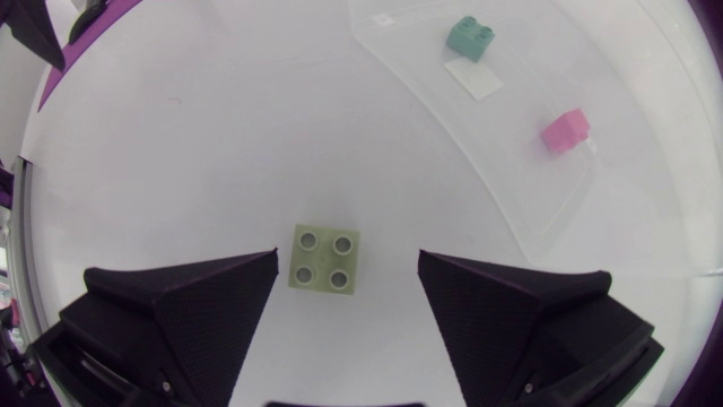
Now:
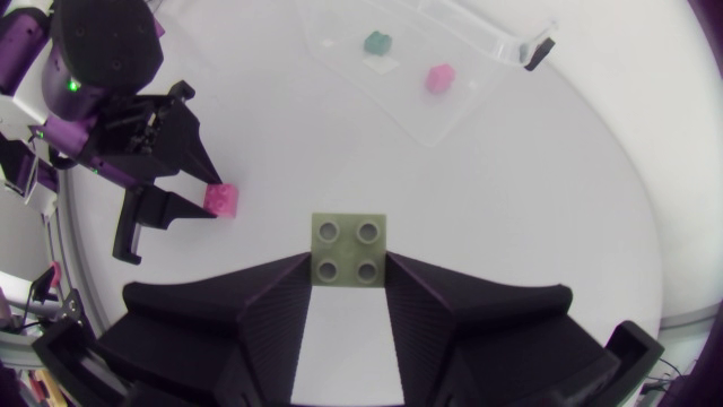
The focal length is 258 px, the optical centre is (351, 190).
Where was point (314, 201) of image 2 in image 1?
[329, 360]
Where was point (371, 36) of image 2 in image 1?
[461, 24]
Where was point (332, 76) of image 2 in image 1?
[390, 85]
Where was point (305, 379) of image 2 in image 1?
out of view
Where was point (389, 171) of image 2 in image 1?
hidden
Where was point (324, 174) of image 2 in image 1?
[354, 314]
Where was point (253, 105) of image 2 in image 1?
[232, 127]
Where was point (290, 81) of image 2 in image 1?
[308, 85]
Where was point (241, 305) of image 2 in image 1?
on the gripper
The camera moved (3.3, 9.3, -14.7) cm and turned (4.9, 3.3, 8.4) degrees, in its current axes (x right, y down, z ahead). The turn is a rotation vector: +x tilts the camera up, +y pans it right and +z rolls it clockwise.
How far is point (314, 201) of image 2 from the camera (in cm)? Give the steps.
Match in image 1: (329, 360)
Lens distortion: too large to triangulate
Depth ≈ 25.7 cm
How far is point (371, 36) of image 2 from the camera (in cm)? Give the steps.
Match in image 1: (461, 24)
Lens distortion: too large to triangulate
Depth ≈ 33.0 cm
